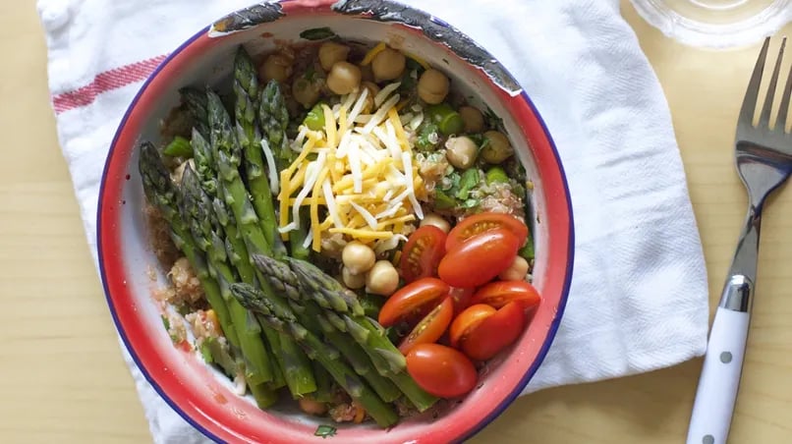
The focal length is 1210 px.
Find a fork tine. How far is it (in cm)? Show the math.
Location: (771, 88)
Opposite edges: (763, 125), (784, 37)
Apparent size = sqrt((784 - 763)**2 + (125 - 37)**2) = 90 px
Real size ~ 3.8 cm
Distance from the camera = focal length * real size / apparent size = 1210 * 3.8 / 90 = 51.1 cm
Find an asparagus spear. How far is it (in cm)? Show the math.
Location: (251, 228)
Opposite edges: (206, 92), (304, 393)
Apparent size = sqrt((304 - 206)**2 + (393 - 92)**2) = 317 px
Real size ~ 12.5 cm
Distance from the camera = focal length * real size / apparent size = 1210 * 12.5 / 317 = 47.7 cm
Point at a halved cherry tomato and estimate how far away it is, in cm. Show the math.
Location: (479, 258)
Opposite edges: (440, 278), (516, 239)
Apparent size = sqrt((516 - 440)**2 + (278 - 239)**2) = 85 px
Real size ~ 3.2 cm
Distance from the camera = focal length * real size / apparent size = 1210 * 3.2 / 85 = 45.6 cm
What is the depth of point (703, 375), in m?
0.505
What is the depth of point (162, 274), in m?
0.493
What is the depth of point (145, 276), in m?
0.485
